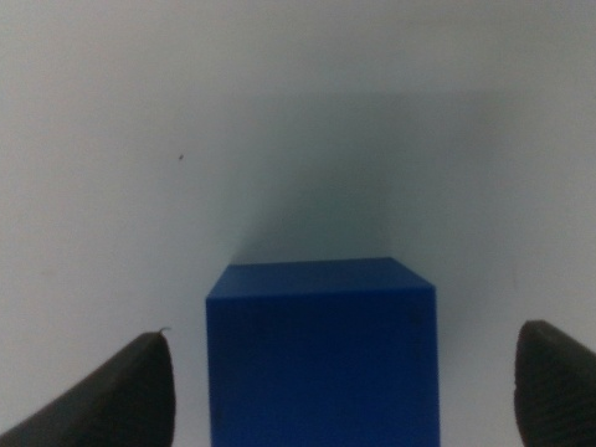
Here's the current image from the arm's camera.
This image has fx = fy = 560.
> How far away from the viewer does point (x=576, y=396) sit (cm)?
~8.9 centimeters
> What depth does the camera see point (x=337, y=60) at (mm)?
~165 millimeters
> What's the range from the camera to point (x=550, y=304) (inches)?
~6.7 inches
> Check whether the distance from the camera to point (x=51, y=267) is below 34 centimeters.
yes
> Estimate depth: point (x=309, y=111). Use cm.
~16.6 centimeters
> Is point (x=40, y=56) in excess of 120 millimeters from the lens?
yes
